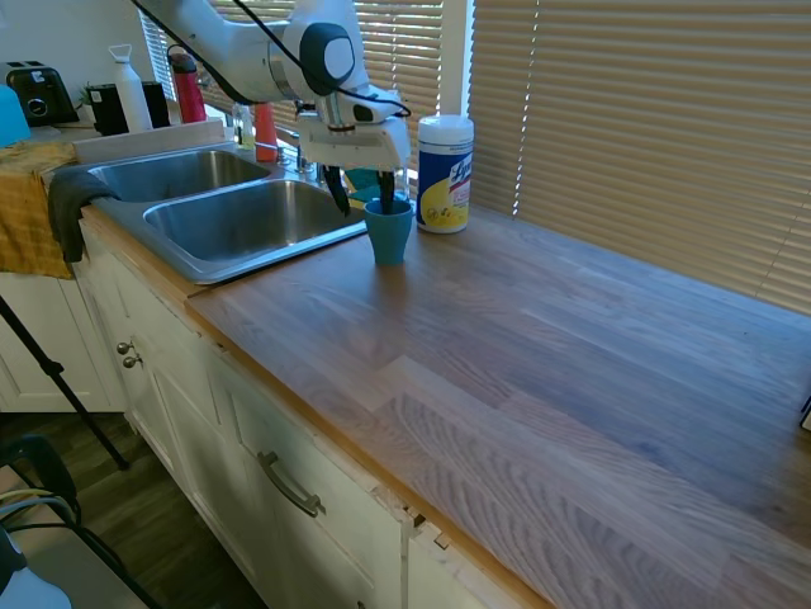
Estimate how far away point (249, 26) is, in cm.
63.4
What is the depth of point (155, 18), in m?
0.539
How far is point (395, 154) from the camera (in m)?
0.735
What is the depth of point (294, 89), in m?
0.631
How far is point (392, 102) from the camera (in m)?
0.718
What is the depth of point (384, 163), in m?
0.759
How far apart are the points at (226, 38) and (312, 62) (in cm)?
12.1
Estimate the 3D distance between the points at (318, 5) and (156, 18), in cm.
19.4
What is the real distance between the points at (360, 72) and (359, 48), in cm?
3.1
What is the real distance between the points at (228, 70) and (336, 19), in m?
0.154
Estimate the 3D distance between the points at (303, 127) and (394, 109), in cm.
17.1
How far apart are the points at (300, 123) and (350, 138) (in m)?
0.096
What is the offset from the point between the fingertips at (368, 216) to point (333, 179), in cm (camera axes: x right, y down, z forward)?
-5.6, -5.8, -2.3
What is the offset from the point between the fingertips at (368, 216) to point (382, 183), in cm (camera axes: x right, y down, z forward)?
2.8, -3.9, -7.4
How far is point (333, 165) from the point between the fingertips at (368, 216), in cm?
10.3
